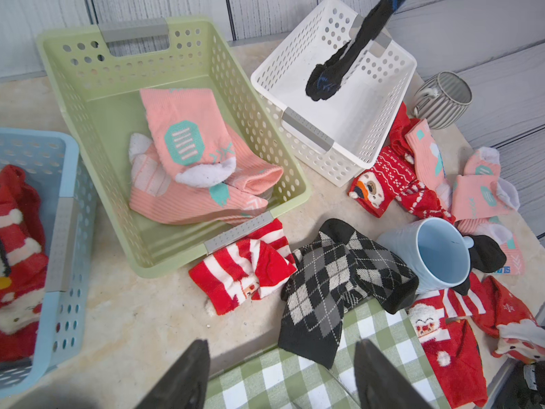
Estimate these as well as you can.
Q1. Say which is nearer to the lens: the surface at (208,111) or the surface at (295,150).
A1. the surface at (208,111)

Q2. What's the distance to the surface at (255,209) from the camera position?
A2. 27.3 cm

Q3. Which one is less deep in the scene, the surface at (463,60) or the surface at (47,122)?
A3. the surface at (47,122)

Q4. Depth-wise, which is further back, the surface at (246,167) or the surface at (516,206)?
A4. the surface at (516,206)

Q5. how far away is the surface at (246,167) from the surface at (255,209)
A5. 7.6 cm

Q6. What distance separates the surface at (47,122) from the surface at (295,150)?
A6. 34.6 cm

